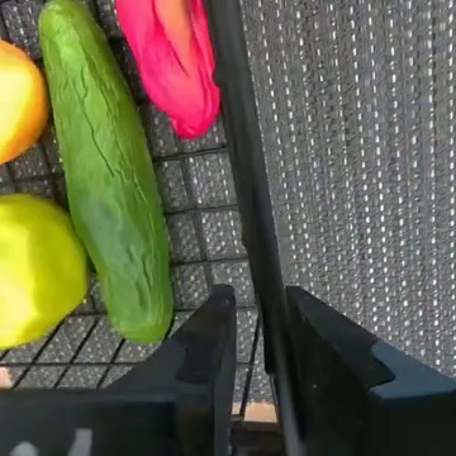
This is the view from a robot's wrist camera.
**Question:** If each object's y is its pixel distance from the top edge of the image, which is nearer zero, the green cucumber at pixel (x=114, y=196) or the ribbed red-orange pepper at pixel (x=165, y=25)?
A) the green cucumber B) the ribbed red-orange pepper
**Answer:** B

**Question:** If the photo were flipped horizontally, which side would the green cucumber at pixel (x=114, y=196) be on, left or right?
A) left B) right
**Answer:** B

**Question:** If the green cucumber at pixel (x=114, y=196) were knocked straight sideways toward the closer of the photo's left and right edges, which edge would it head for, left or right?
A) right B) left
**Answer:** B

